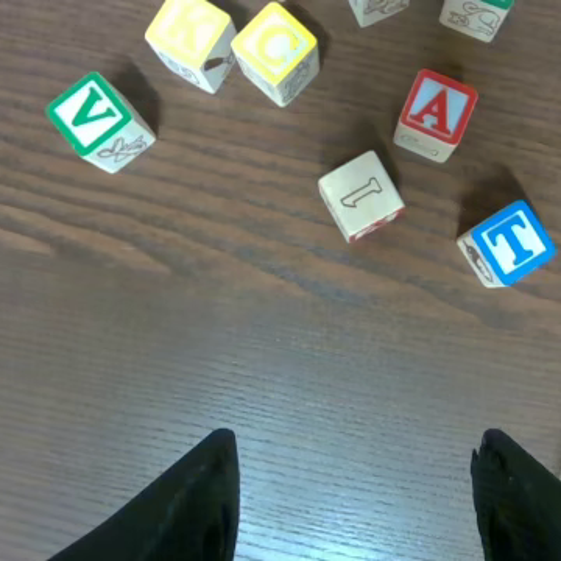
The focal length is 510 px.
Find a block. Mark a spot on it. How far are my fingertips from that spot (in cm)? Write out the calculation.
Where the fingertips would meet: pixel (348, 460), depth ≈ 9.5 cm
Block: pixel (102, 125), depth ≈ 22.8 cm
Ahead = object depth - fingertip depth = 22.8 - 9.5 = 13.3 cm
Right of the fingertips ≈ -11.3 cm
Down from the fingertips ≈ -10.4 cm
Distance = √(ahead² + right² + down²) = √(13.3² + (-11.3)² + (-10.4)²) = 20.3 cm
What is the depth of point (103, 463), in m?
0.253
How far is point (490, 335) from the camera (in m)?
0.259
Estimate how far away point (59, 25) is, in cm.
26.0
